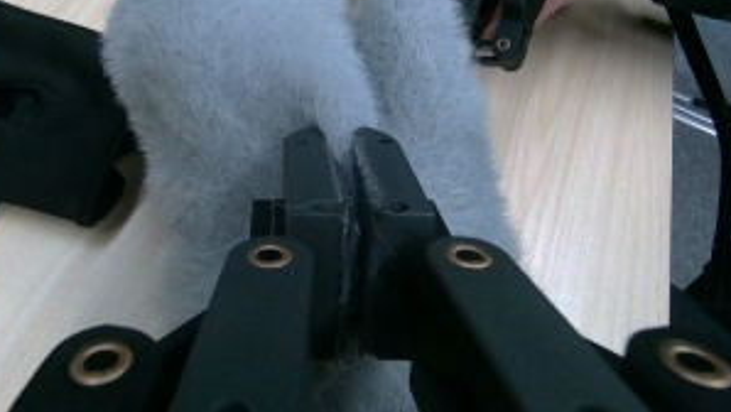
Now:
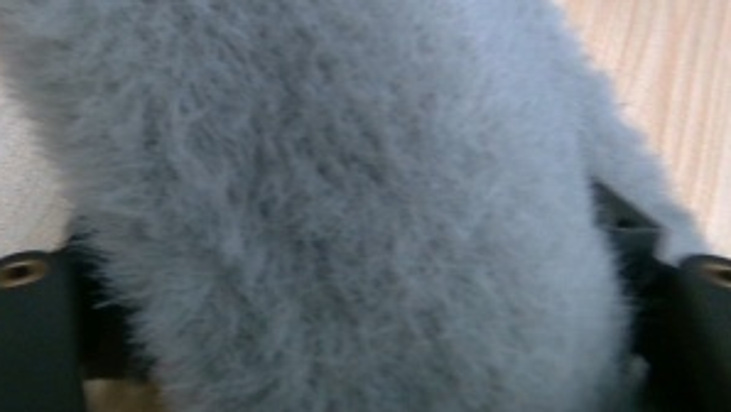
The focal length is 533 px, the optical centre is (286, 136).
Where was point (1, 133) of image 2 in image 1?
[80, 318]
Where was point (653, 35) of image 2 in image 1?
[507, 215]
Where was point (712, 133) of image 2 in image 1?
[553, 283]
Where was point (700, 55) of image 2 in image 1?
[544, 226]
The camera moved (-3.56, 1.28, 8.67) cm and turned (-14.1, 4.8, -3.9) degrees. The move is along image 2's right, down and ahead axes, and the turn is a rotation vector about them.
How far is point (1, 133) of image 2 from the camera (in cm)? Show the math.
Same point in image 1: (80, 318)
Lens distortion: small
Without the rotation = (80, 318) rotated by (14.1, -4.8, 3.9) degrees = (31, 169)
Disparity in y = 169 - 133 = 36 px
Pixels from centre = 169 - 136 = 33 px
Depth = (focal length * move down - pixels from centre * move ahead) / disparity = (533 * 1.28 - 33 * 8.67) / 36 = (682.24 - 286.11) / 36 = 396.13 / 36 = 11.0 cm
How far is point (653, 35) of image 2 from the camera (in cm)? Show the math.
Same point in image 1: (507, 215)
Lens distortion: small
Without the rotation = (507, 215) rotated by (14.1, -4.8, 3.9) degrees = (453, 96)
Disparity in x = 453 - 653 = -200 px
Pixels from centre = 453 - 286 = 167 px
Depth = (focal length * move right - pixels from centre * move ahead) / disparity = (533 * (-3.56) - 167 * 8.67) / (-200) = (-1897.48 - 1447.89) / (-200) = -3345.37 / (-200) = 16.7 cm
